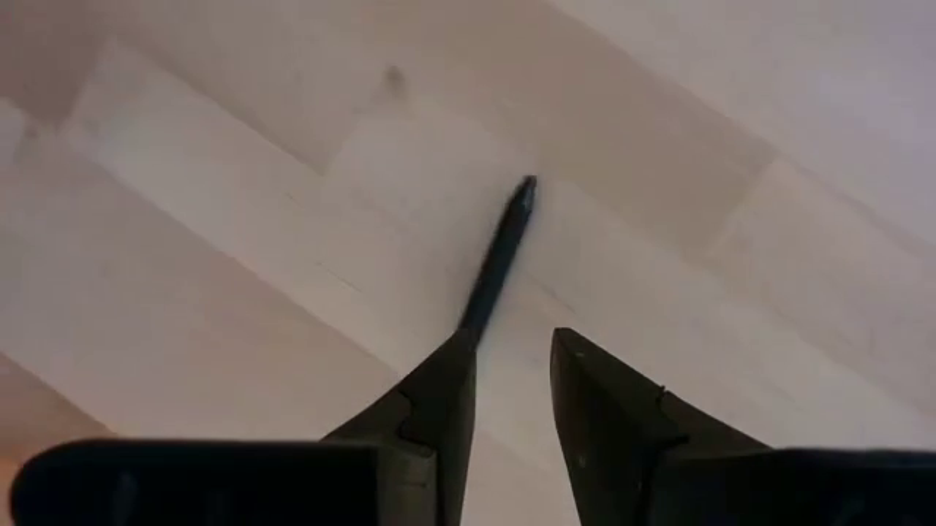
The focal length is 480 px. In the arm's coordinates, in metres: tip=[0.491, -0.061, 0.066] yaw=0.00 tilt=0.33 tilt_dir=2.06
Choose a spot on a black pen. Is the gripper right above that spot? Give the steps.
Black pen: pixel (497, 260)
Where the gripper would land: (530, 306)
Offset right in the picture ≈ -0.012 m
Offset up in the picture ≈ 0.018 m
Picture right, in the arm's axes = (cos(yaw), sin(yaw)) = (cos(0.00), sin(0.00)) = (1.000, 0.000)
Picture up, in the arm's axes = (-sin(yaw), cos(yaw)) = (0.000, 1.000)
Move = offset right * picture right + offset up * picture up = -0.012 * (1.000, 0.000) + 0.018 * (0.000, 1.000) = (-0.012, 0.018) m
Goal = tip + move = (0.491, -0.061) + (-0.012, 0.018) = (0.479, -0.043) m
Length of the move = sqrt((-0.012)^2 + 0.018^2) = 0.022 m
Lined up (within 0.02 m)? 0.022 >= 0.02, so no
